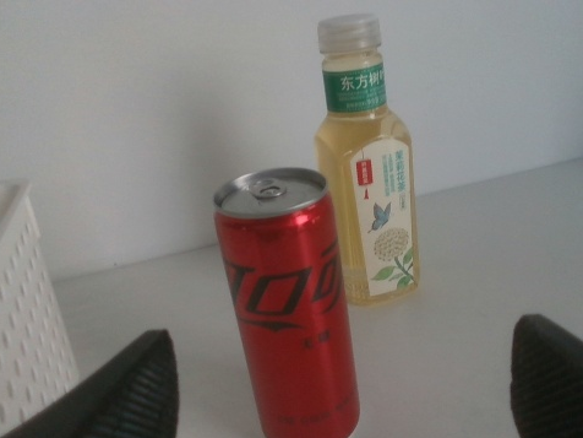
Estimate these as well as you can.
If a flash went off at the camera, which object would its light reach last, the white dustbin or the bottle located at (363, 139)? the bottle
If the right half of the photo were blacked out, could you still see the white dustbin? yes
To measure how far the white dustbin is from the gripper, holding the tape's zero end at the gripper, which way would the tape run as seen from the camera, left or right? left
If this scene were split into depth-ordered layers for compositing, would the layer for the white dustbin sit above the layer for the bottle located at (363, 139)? yes
